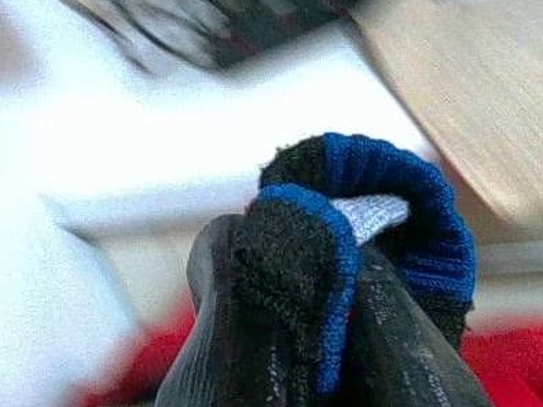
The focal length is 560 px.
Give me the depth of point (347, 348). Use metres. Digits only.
0.066
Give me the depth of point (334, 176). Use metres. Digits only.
0.096
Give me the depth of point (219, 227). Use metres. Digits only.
0.085
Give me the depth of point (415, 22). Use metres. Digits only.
0.430
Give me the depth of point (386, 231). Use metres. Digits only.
0.103
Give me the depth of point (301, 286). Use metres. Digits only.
0.065
